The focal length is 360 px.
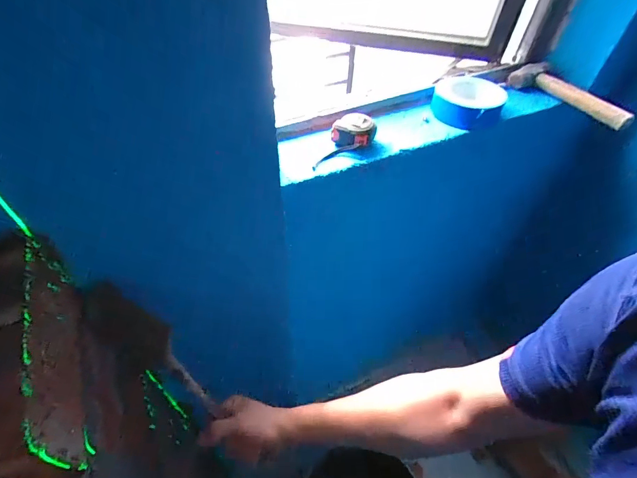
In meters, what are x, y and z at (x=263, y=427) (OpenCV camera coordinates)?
(-0.071, 0.240, 0.454)

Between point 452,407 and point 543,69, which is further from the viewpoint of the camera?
point 543,69

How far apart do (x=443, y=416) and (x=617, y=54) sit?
2.672ft

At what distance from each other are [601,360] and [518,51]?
33.38 inches

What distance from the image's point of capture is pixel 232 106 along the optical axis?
0.38 metres

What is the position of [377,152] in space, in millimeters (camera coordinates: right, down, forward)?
(100, -149, 624)

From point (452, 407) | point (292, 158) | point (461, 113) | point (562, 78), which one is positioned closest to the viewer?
point (452, 407)

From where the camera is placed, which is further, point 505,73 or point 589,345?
point 505,73

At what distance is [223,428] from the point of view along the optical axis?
0.44m

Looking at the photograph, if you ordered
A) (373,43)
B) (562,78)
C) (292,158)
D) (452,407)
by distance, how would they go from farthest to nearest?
(373,43) > (562,78) > (292,158) > (452,407)

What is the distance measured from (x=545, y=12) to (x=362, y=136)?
58.4 cm

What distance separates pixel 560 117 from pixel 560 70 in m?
0.10

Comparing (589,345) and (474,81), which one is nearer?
(589,345)

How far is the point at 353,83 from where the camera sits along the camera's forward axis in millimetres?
1501

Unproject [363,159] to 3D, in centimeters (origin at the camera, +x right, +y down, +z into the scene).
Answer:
(7.6, -13.4, 61.3)

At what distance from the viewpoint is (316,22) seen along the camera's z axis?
2.654 ft

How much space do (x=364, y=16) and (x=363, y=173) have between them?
0.38m

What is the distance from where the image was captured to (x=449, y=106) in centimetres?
72.6

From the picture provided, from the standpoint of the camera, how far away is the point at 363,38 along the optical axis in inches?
34.75

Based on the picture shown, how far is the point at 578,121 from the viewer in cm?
81.7

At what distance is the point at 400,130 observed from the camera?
68.6cm

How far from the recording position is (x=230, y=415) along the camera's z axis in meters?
0.45

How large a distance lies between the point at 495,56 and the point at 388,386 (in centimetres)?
82.2
